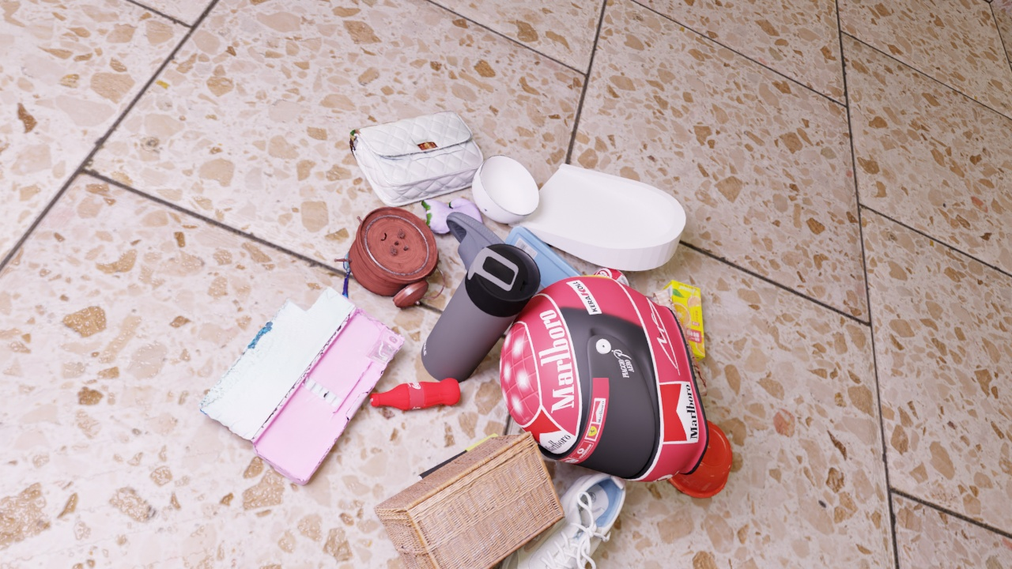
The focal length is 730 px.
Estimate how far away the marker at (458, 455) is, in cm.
95.5
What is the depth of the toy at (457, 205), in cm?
115.1
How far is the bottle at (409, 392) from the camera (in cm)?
96.9
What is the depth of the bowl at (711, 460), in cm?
108.3
